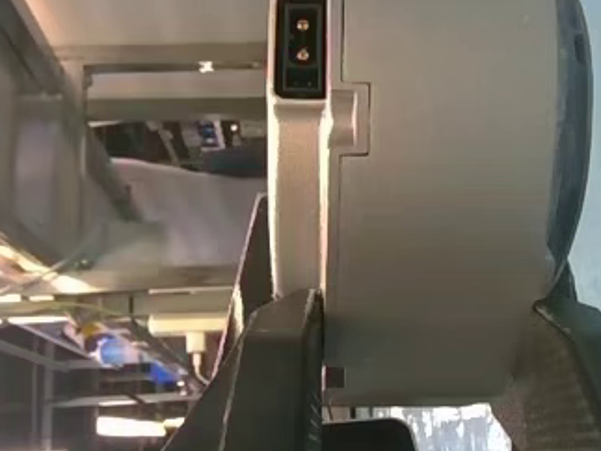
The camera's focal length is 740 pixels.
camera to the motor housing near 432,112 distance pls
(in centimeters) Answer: roughly 8.2 centimetres
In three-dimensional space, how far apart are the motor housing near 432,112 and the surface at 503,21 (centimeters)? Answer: roughly 1.4 centimetres
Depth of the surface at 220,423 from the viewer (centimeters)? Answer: roughly 7.1 centimetres
